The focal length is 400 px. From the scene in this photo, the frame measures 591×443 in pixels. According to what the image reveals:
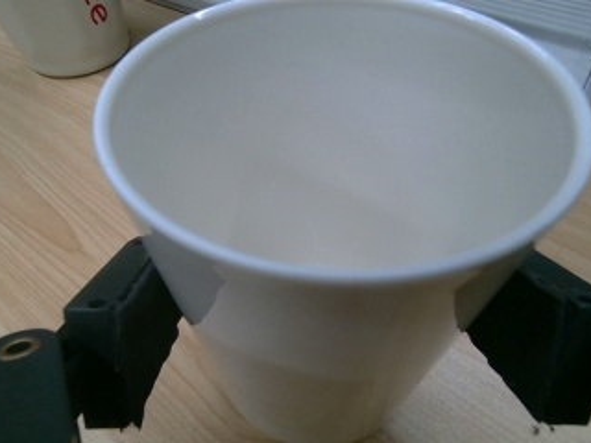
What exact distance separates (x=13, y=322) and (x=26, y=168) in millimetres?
90

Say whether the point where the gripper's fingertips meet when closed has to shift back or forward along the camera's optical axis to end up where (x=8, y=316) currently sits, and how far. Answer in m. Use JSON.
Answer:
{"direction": "forward", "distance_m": 0.038}

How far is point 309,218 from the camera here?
4.39 inches

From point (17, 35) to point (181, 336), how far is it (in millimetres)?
217

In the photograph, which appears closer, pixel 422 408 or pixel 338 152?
pixel 338 152

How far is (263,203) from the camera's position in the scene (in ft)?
0.337

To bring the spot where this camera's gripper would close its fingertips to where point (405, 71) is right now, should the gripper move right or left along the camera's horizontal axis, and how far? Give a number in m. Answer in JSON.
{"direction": "right", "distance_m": 0.018}

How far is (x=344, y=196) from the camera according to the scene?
0.350 feet

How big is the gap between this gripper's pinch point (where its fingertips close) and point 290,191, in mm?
18

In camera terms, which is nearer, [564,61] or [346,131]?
[346,131]

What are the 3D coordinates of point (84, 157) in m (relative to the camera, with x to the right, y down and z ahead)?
(-0.111, -0.034, 0.207)

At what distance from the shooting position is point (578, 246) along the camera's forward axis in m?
0.173

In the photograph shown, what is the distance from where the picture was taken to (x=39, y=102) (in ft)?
0.783

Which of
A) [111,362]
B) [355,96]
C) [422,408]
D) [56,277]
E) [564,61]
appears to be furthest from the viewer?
[564,61]

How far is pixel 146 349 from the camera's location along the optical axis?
0.243 ft

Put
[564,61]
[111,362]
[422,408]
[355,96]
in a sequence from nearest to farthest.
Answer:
1. [111,362]
2. [355,96]
3. [422,408]
4. [564,61]

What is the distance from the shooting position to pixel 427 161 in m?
0.091

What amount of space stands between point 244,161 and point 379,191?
34mm

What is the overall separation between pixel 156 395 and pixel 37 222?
0.340 feet

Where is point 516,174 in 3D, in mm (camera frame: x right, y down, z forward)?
(40, -8, 73)

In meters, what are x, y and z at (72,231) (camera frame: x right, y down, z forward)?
(-0.100, 0.005, 0.176)

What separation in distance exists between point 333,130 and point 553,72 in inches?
1.75

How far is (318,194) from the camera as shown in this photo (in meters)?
0.107

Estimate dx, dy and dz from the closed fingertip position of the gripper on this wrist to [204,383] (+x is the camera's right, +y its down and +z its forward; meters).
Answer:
(-0.036, 0.049, 0.023)

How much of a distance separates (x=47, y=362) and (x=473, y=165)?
0.084 m

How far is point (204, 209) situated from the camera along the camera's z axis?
0.091 meters

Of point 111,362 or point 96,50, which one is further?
point 96,50
